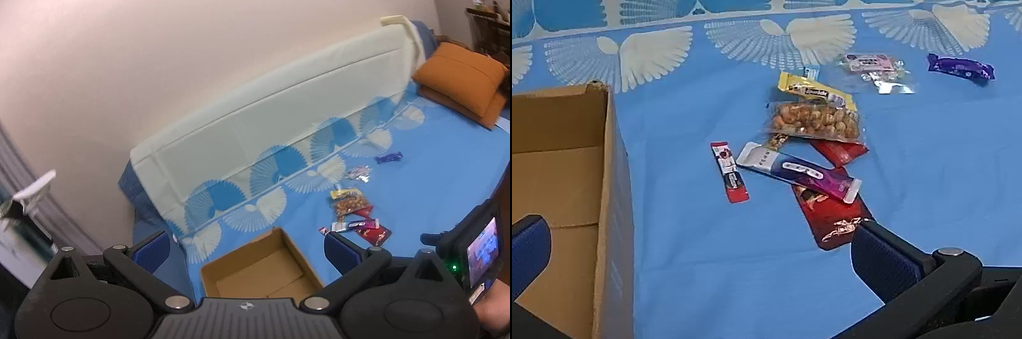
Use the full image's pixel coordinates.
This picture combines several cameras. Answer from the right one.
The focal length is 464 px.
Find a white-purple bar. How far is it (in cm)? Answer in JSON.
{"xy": [799, 173], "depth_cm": 56.7}
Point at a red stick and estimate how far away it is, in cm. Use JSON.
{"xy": [729, 173], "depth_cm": 59.5}
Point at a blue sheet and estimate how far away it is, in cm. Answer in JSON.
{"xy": [984, 193], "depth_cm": 51.5}
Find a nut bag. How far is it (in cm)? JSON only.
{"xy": [815, 121], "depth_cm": 61.8}
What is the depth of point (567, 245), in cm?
50.2
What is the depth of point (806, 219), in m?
0.529
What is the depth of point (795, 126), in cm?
62.1
